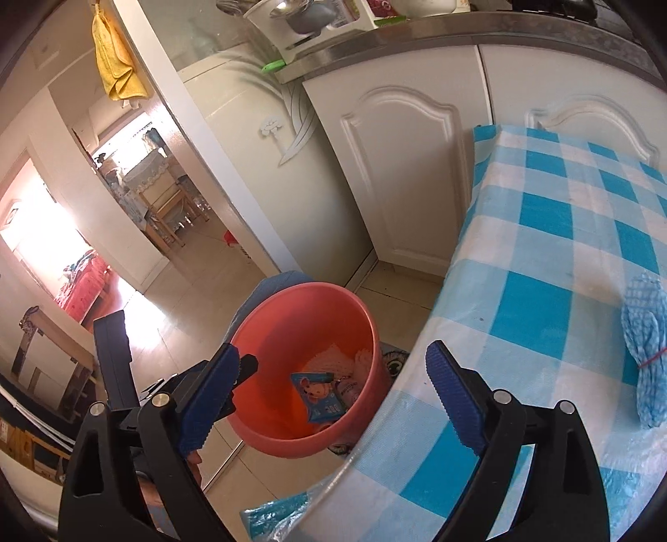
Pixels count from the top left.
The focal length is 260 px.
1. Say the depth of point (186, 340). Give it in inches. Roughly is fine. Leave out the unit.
48
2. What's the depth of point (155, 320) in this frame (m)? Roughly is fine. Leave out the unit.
1.52
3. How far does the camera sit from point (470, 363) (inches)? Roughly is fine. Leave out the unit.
5
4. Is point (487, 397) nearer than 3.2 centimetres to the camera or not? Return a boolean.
False
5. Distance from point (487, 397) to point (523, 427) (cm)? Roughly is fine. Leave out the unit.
2
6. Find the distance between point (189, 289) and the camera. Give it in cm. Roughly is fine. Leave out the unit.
156
